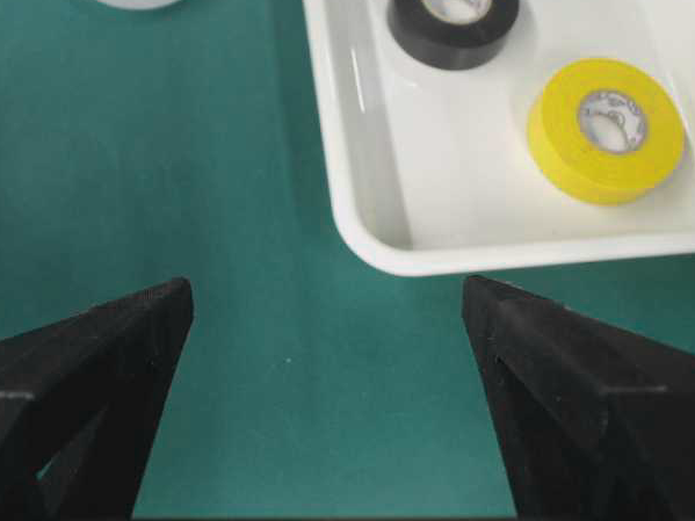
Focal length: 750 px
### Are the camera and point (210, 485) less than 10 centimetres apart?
No.

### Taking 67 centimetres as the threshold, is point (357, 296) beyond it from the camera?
No.

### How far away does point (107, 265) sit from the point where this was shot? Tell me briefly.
32.9 centimetres, roughly.

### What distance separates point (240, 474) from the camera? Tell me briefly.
30.4 centimetres.

